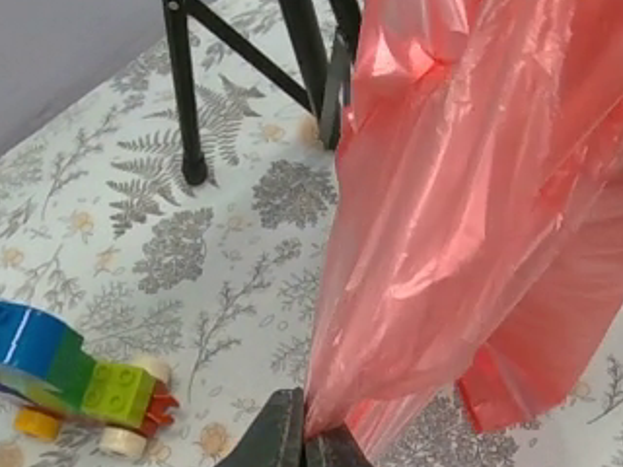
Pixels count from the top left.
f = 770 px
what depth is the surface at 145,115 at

61.2 cm

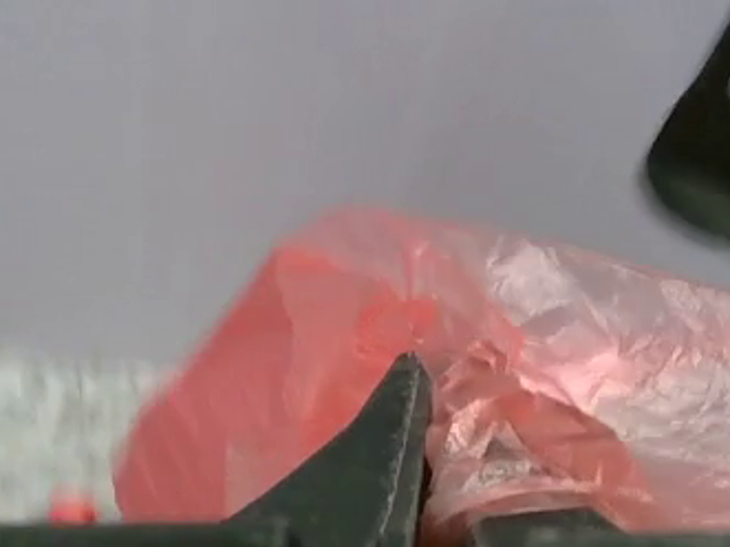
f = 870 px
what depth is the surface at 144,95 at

60.1 cm

